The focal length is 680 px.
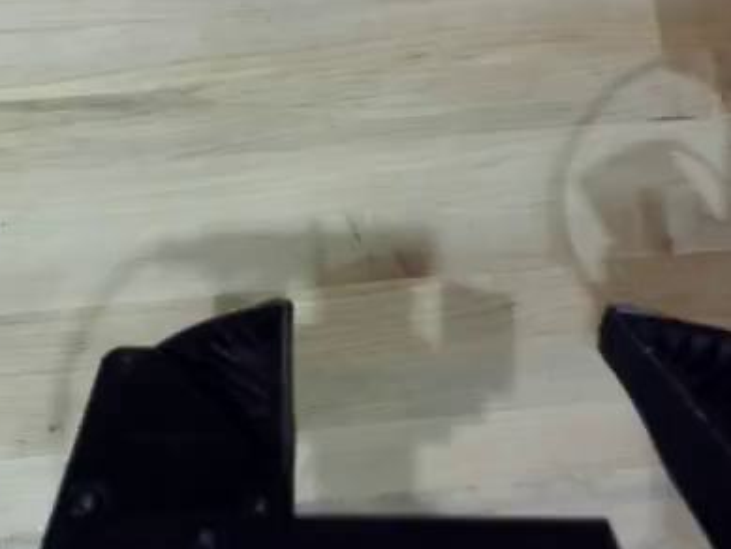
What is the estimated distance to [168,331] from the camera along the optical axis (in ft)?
1.406

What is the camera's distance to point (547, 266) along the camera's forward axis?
0.464 meters

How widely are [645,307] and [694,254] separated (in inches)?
1.90

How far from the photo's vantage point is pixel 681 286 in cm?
47.5

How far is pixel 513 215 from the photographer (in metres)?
0.463

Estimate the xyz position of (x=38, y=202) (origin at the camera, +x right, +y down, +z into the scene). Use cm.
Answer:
(-21.1, -4.7, 42.3)

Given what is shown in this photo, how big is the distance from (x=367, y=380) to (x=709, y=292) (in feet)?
0.767

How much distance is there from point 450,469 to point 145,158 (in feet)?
0.922

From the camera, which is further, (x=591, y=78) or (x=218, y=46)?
(x=591, y=78)

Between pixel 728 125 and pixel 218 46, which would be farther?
pixel 728 125

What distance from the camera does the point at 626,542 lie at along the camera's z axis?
0.460 m

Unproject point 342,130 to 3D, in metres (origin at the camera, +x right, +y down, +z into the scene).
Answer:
(-0.015, -0.095, 0.451)

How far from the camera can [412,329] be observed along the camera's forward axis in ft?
1.475

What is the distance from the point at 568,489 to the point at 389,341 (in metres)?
0.149

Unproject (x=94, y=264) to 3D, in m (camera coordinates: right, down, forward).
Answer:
(-0.174, -0.007, 0.425)

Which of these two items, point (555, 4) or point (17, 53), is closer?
point (17, 53)

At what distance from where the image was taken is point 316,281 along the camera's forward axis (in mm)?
443

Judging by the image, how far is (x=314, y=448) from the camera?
0.436 m

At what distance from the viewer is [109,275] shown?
1.398ft

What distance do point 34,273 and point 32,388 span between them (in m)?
0.073

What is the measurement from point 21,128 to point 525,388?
368mm
